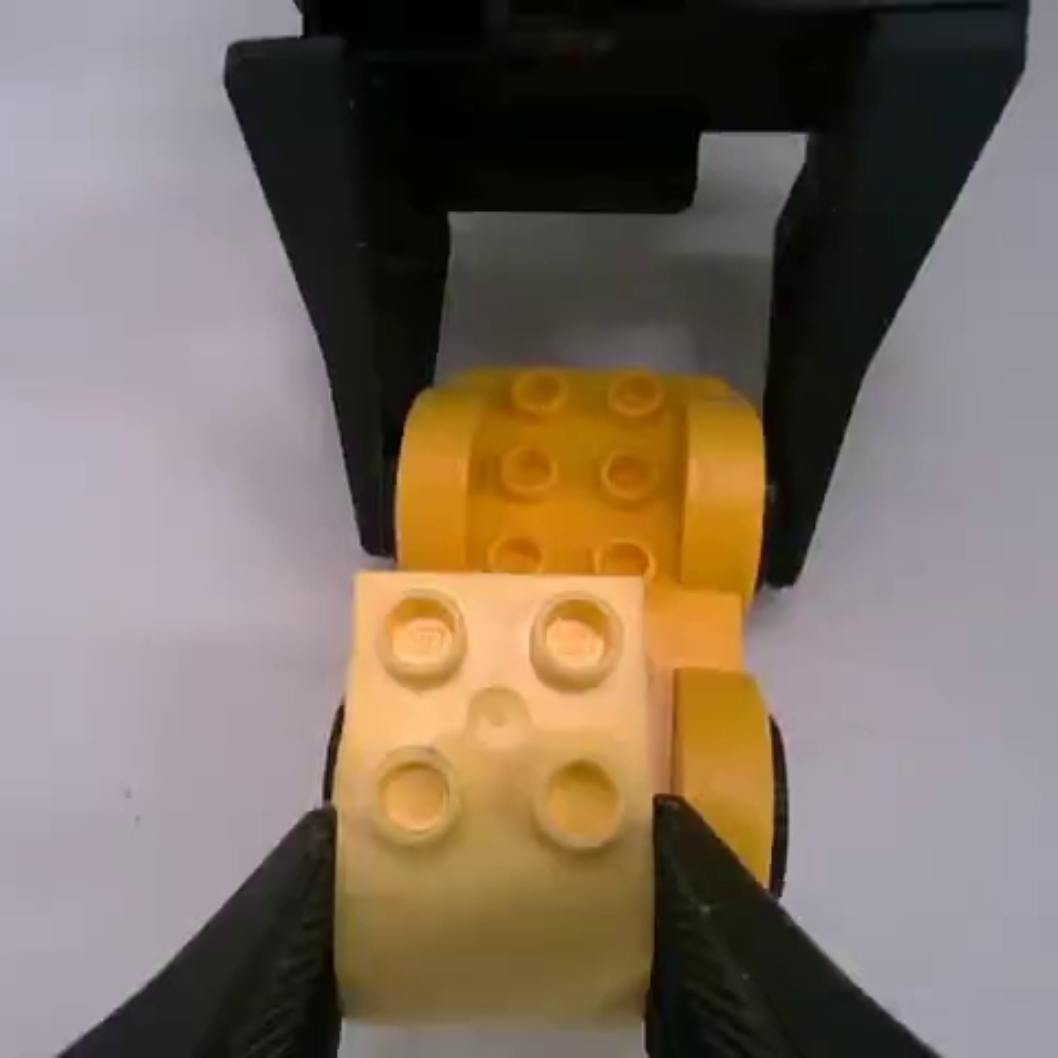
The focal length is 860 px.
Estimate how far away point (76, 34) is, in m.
0.251
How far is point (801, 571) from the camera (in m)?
0.152
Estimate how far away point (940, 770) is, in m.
0.134
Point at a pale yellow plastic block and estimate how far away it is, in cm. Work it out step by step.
Pixel: (505, 748)
Endpoints: (333, 797), (651, 797)
Size in the image = 651 - 333 = 318 px
True size ≈ 3.2 cm
Distance from the camera = focal length · true size / size in the image = 860 · 3.2 / 318 = 8.7 cm
